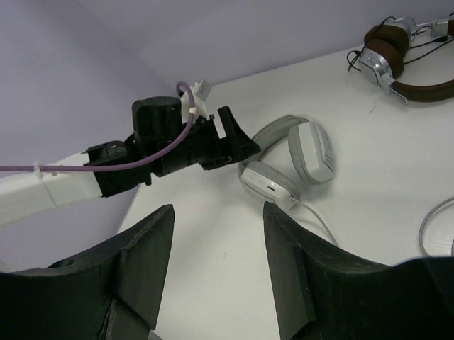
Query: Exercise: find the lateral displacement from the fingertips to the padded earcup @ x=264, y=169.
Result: 2.6 inches right
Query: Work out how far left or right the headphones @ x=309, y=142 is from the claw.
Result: 5.5 inches right
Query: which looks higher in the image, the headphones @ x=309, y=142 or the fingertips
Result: the headphones @ x=309, y=142
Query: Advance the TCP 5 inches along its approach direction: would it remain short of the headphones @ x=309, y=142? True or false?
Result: true
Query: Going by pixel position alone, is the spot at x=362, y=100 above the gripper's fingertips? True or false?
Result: true
